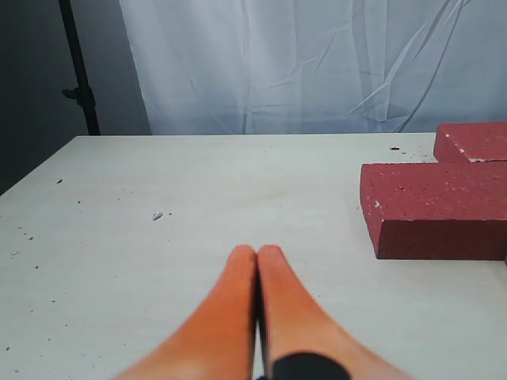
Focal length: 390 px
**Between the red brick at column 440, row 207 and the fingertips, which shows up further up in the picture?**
the red brick at column 440, row 207

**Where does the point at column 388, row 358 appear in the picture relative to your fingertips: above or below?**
below

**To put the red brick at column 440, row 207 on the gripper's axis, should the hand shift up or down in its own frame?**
down

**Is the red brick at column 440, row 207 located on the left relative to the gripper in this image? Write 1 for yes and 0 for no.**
0

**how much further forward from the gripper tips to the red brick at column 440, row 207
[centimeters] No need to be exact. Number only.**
26

